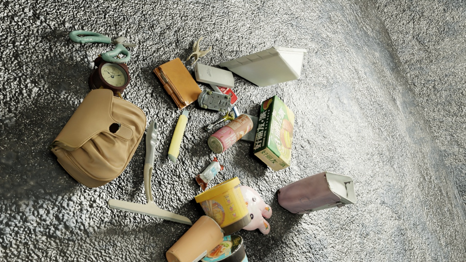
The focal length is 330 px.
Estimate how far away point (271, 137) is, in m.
1.065
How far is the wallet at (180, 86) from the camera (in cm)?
93.5
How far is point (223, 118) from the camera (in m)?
0.987
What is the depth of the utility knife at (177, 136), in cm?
88.1
